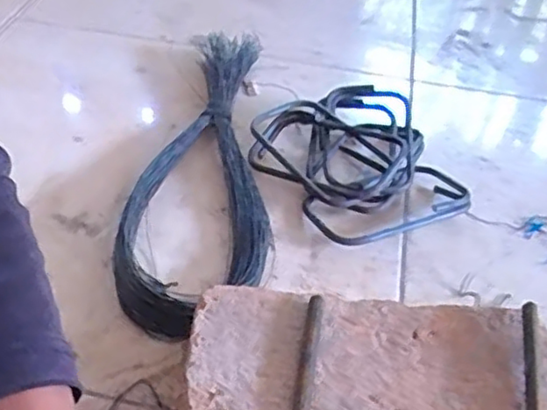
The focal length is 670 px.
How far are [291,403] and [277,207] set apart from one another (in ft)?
0.926

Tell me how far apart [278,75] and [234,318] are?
17.53 inches

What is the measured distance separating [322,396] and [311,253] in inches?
8.74

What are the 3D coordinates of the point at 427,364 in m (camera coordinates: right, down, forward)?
(0.084, 0.088, 0.368)

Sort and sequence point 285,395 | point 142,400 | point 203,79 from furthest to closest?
point 203,79 > point 142,400 > point 285,395

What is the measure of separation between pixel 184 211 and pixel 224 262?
7.0 cm

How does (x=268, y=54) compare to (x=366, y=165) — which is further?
(x=268, y=54)

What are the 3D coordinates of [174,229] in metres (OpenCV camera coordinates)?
(-0.085, 0.021, 0.569)

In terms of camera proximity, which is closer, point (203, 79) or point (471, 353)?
point (471, 353)

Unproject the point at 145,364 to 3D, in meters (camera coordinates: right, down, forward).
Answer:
(-0.091, 0.114, 0.465)

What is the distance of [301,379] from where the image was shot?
0.350 m

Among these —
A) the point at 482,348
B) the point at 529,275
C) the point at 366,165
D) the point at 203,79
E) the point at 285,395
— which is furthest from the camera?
the point at 203,79

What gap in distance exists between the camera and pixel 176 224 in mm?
573

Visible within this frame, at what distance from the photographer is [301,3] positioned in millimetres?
905

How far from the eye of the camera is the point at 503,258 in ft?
1.893

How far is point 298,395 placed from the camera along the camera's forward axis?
34.4 centimetres

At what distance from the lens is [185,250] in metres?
0.550

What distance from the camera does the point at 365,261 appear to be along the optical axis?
0.562m

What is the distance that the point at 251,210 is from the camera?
0.572 m

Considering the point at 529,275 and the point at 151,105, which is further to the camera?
the point at 151,105

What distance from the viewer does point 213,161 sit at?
62.9 centimetres

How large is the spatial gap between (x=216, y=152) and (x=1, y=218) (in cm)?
39.3

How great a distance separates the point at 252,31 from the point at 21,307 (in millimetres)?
621
